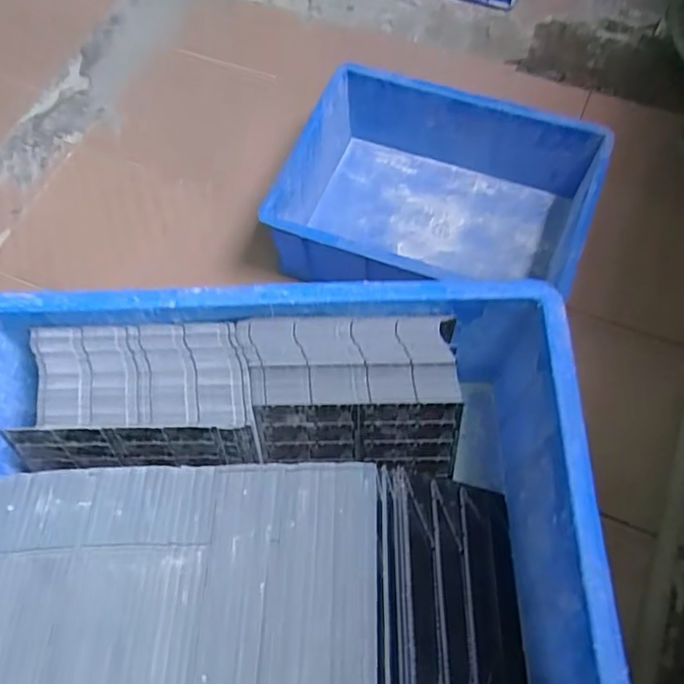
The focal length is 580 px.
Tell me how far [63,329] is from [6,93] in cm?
113.3

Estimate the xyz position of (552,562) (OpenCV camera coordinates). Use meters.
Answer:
(0.149, 0.156, 0.416)

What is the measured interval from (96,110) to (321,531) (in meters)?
1.178

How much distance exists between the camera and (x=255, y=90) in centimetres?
126.5

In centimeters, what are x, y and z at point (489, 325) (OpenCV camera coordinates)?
(12.9, -1.4, 51.1)

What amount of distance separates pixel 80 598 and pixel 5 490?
0.321 ft

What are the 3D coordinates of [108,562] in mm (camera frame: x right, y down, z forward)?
(-160, 152, 406)

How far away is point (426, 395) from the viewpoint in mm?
461

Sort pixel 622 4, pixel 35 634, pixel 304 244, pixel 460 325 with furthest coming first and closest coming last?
pixel 622 4
pixel 304 244
pixel 460 325
pixel 35 634

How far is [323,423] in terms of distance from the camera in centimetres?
47.7

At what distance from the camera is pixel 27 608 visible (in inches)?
15.76

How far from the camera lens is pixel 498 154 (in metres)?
1.019

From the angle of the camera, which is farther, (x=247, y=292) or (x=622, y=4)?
(x=622, y=4)

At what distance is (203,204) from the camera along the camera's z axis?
1.240 m

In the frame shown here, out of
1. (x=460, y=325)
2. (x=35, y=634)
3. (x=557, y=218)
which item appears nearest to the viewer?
(x=35, y=634)

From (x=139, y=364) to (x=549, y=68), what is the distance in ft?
3.406

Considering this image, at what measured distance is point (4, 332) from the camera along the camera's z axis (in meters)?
0.491

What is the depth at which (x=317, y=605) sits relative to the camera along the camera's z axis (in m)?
0.395

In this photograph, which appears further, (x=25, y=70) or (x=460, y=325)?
(x=25, y=70)

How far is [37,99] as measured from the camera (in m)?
1.286

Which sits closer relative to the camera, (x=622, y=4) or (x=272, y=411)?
(x=272, y=411)

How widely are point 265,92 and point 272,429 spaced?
3.292 ft

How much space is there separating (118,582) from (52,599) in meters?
0.047
